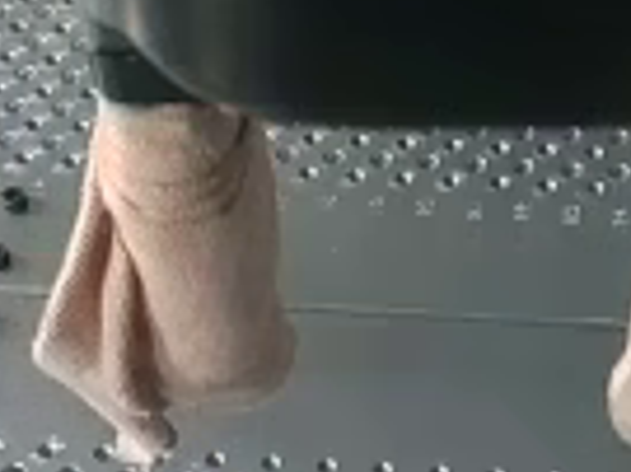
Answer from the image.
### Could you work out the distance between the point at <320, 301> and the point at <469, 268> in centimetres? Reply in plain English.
~6.2 centimeters

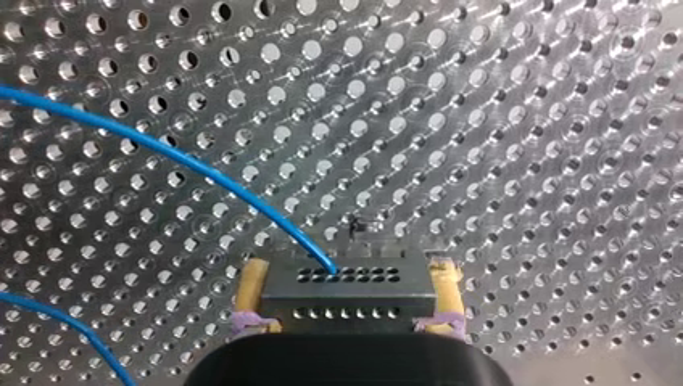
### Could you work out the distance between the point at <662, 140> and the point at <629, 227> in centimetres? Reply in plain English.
~5.4 centimeters

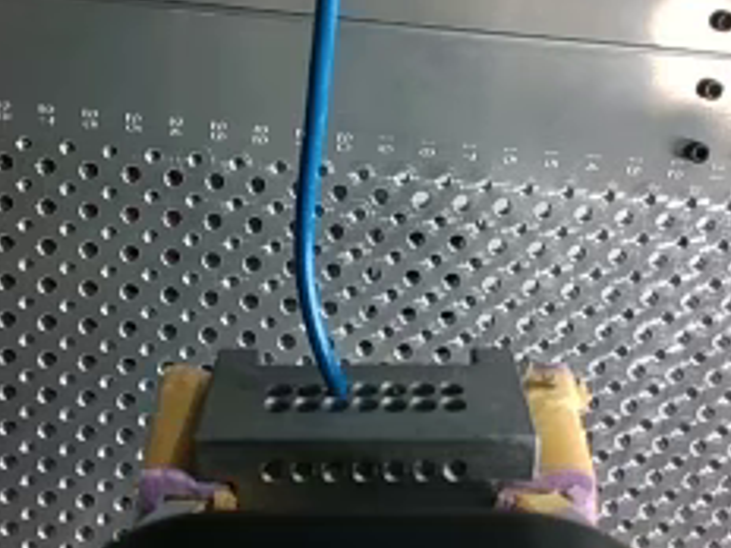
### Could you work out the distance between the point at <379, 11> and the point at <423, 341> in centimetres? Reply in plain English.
~16.7 centimeters

